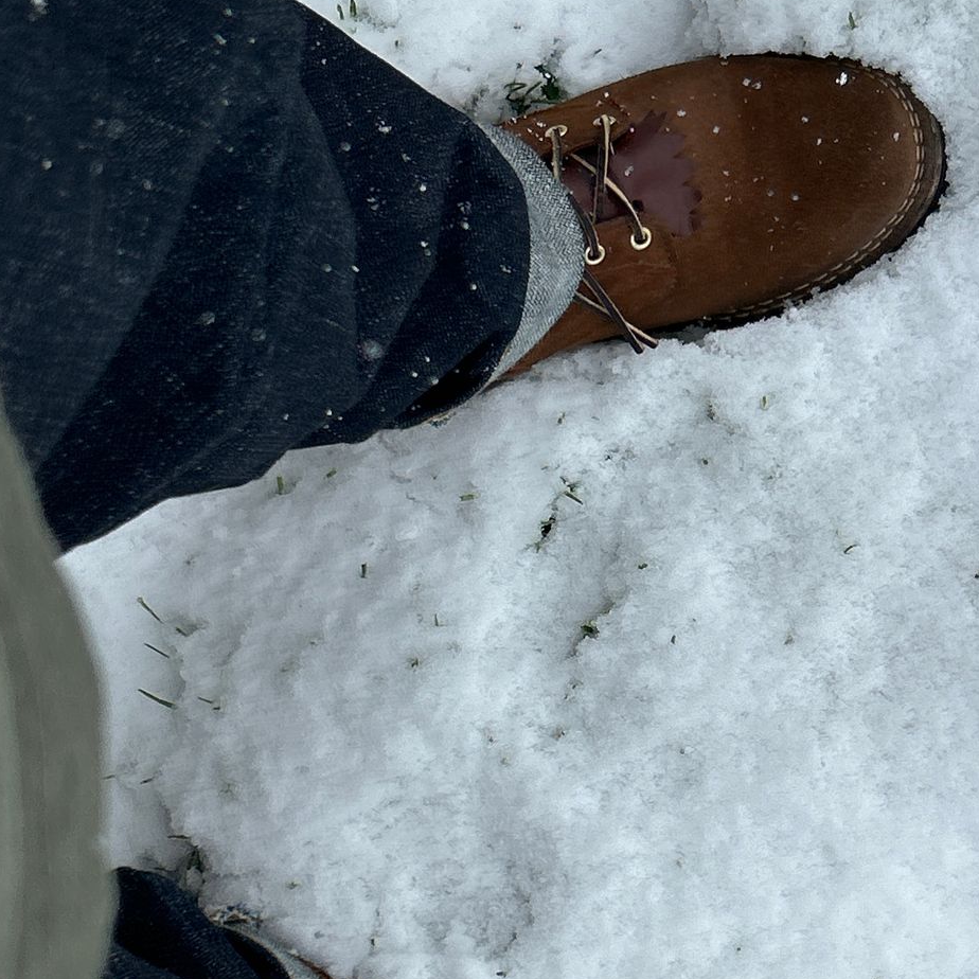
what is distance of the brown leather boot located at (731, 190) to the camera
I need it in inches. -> 33.1
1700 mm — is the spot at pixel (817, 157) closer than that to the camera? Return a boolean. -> true
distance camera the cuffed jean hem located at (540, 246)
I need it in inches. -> 30.2
